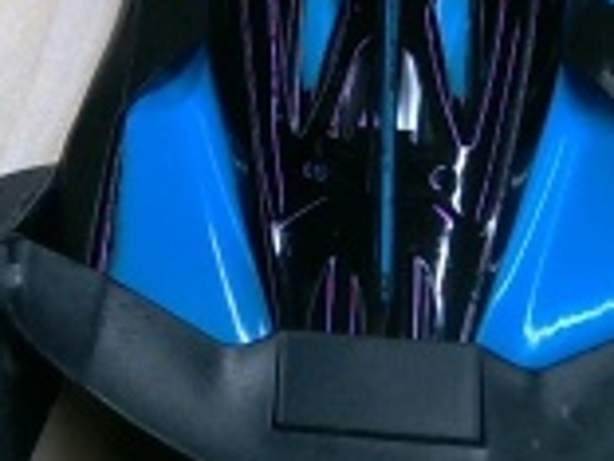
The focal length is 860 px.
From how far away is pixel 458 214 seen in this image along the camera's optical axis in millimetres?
75

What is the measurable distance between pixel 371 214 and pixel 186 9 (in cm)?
2.9

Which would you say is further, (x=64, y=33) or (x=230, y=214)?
(x=64, y=33)

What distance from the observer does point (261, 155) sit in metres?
0.078

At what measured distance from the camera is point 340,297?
0.073 metres

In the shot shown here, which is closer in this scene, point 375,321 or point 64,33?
point 375,321

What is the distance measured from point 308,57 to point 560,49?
0.025 meters

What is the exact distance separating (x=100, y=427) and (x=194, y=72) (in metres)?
0.043

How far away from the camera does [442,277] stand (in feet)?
0.241

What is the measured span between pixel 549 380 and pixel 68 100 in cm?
8.3

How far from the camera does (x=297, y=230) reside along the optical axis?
7.6 cm

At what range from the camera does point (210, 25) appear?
0.274 ft

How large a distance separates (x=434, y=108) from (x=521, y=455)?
0.031m

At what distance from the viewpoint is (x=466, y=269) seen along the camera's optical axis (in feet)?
0.243

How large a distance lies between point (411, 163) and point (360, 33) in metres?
0.014

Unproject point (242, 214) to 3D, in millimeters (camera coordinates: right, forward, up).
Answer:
(-6, 76, 1)

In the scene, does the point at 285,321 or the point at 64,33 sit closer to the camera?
the point at 285,321

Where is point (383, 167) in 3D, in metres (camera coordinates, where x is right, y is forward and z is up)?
(0.007, 0.076, 0.006)

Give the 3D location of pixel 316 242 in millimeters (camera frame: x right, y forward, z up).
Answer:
(1, 75, -1)

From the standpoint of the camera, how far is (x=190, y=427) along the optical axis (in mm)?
64

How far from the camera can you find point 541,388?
0.215 ft
